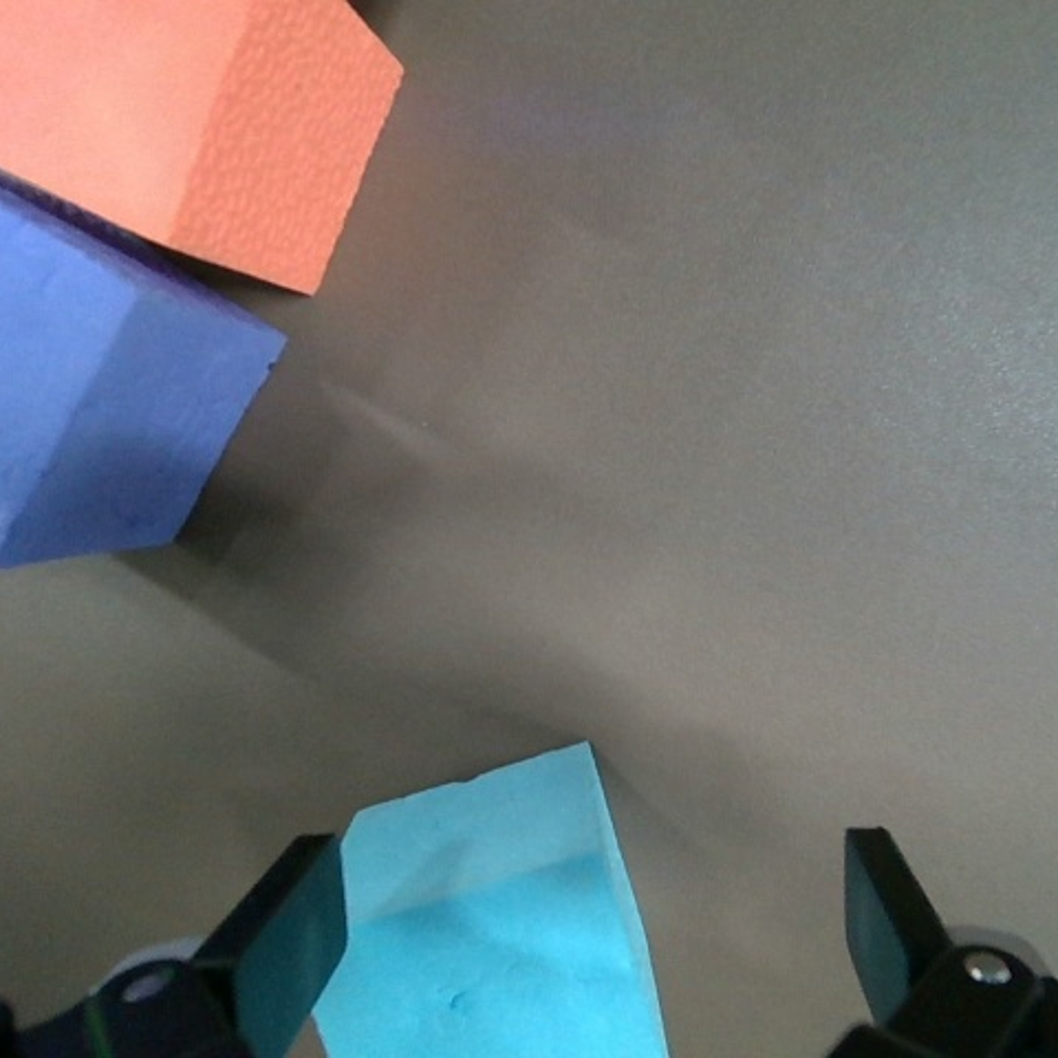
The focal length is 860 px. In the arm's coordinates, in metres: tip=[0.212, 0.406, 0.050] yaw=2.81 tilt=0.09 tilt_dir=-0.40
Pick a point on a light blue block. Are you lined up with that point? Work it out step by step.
Light blue block: at (499, 942)
Going straight down, the gripper lands at: (597, 842)
Gap right in the image ≈ -0.018 m
Gap up in the image ≈ -0.017 m
Image right, in the arm's axes = (cos(yaw), sin(yaw)) = (cos(2.81), sin(2.81)) = (-0.946, 0.326)
Image up, in the arm's axes = (-sin(yaw), cos(yaw)) = (-0.326, -0.946)
Move = gap right × image right + gap up × image up = -0.018 × (-0.946, 0.326) + (-0.017) × (-0.326, -0.946) = (0.023, 0.010) m
New position = tip + move = (0.212, 0.406) + (0.023, 0.010) = (0.235, 0.416) m
Length of the move = √(0.023² + 0.010²) = 0.025 m
Lined up (within 0.02 m)? 0.025 ≥ 0.02, so no
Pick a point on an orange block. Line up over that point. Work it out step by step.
Orange block: at (214, 126)
Going straight down, the gripper lands at: (597, 842)
Gap right in the image ≈ -0.065 m
Gap up in the image ≈ 0.132 m
Image right, in the arm's axes = (cos(yaw), sin(yaw)) = (cos(2.81), sin(2.81)) = (-0.946, 0.326)
Image up, in the arm's axes = (-sin(yaw), cos(yaw)) = (-0.326, -0.946)
Move = gap right × image right + gap up × image up = -0.065 × (-0.946, 0.326) + 0.132 × (-0.326, -0.946) = (0.018, -0.146) m
New position = tip + move = (0.212, 0.406) + (0.018, -0.146) = (0.230, 0.260) m
Length of the move = √(0.018² + (-0.146)²) = 0.147 m
Lined up before moving (within 0.02 m)? 0.147 ≥ 0.02, so no
